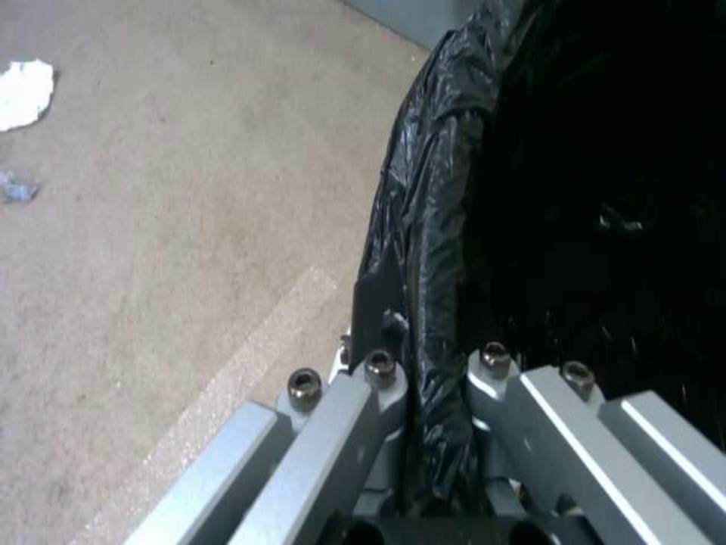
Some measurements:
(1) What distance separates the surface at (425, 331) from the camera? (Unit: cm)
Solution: I'd say 10.9cm.
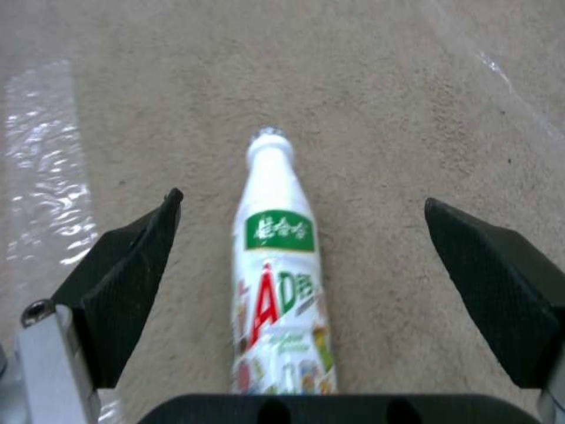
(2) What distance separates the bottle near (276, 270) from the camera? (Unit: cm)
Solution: I'd say 14.4cm.
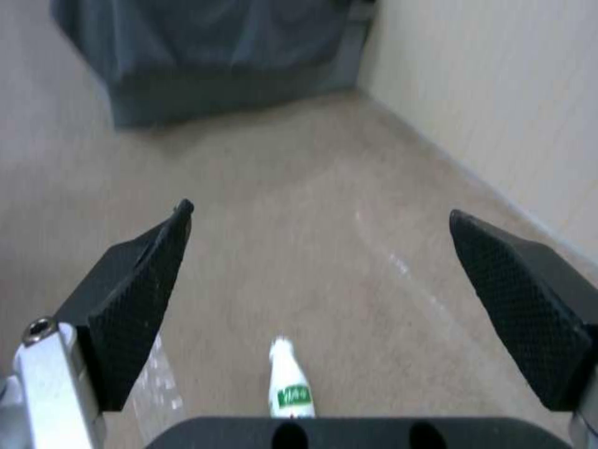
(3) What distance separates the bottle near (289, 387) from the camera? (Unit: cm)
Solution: I'd say 29.7cm.
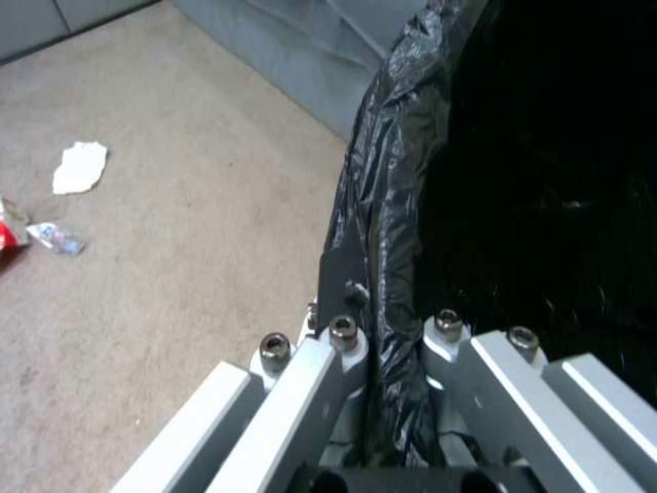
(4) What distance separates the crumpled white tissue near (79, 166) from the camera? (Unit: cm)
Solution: I'd say 83.1cm.
